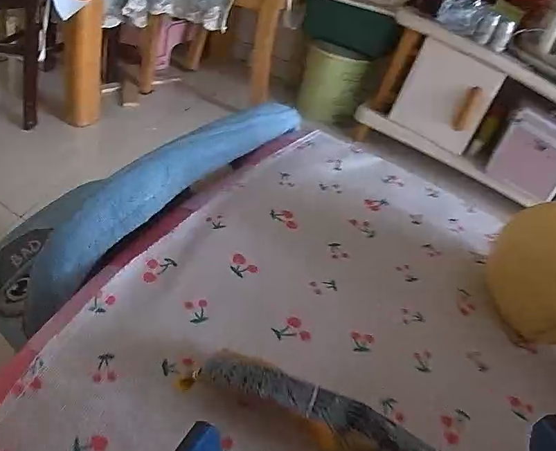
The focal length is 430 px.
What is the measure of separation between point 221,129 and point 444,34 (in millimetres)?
974

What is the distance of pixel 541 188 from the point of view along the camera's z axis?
103.1 centimetres

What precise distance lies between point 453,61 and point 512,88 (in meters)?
0.181

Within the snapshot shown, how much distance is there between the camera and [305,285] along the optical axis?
0.654 feet

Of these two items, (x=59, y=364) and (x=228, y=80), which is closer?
(x=59, y=364)

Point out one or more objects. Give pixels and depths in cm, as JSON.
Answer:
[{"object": "long crumpled wrapper", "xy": [340, 418], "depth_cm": 12.7}, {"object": "yellow pear", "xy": [555, 272], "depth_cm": 17.2}, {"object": "cherry-print cloth", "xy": [311, 272], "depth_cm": 20.6}]

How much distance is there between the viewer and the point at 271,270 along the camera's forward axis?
0.202 meters

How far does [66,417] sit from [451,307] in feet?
0.619

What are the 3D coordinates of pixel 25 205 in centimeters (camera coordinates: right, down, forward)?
(-60.1, -7.6, 88.0)

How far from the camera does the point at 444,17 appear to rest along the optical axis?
0.972 m

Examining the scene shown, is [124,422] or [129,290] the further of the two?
[129,290]

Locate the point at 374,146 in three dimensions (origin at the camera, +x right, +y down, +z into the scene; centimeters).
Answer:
(28.5, -24.5, 126.1)

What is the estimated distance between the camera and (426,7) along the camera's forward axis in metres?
1.048

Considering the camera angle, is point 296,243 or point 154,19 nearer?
point 296,243

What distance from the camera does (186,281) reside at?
0.188 metres

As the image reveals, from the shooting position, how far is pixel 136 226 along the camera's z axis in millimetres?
205

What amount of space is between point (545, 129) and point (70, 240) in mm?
1141

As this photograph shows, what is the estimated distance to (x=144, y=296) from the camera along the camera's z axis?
6.99 inches
